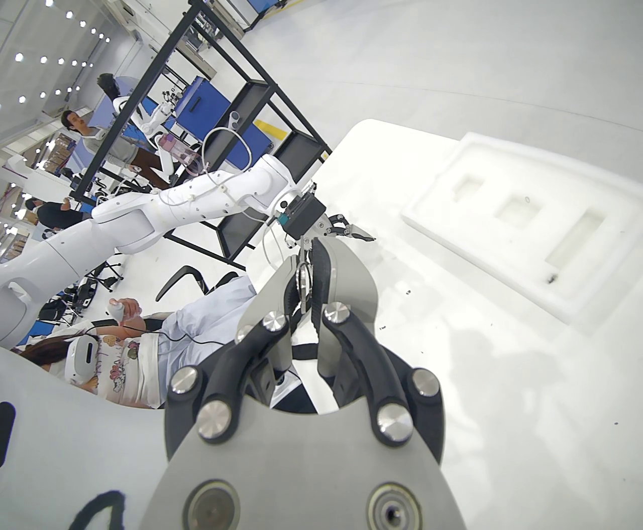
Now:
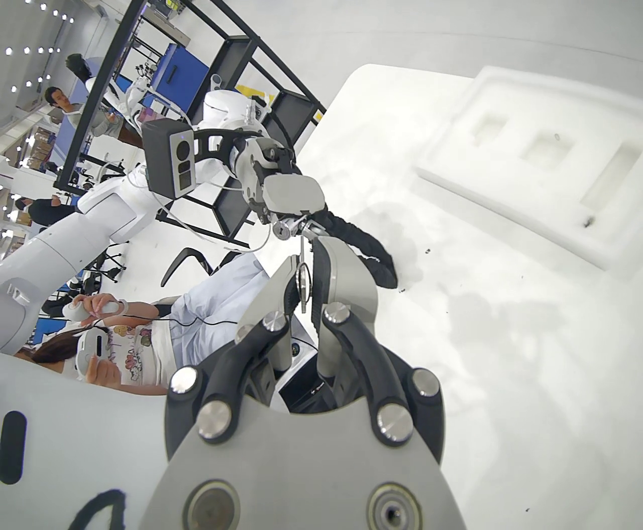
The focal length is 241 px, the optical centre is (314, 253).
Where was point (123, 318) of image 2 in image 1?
[115, 328]
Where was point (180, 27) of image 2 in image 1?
[208, 60]
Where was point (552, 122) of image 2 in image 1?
[524, 187]
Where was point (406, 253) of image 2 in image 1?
[389, 292]
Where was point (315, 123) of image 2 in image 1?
[322, 161]
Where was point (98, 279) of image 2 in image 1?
[94, 286]
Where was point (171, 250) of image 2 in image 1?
[171, 265]
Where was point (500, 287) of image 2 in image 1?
[471, 332]
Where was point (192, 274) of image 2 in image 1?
[187, 292]
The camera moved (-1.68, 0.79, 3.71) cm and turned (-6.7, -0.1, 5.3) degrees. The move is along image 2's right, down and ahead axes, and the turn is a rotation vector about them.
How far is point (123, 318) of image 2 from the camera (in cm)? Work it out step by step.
Match in image 1: (115, 328)
Lens distortion: too large to triangulate
Depth ~ 81.9 cm
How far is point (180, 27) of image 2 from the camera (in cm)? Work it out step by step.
Match in image 1: (208, 60)
Lens distortion: too large to triangulate
Depth ~ 437.6 cm
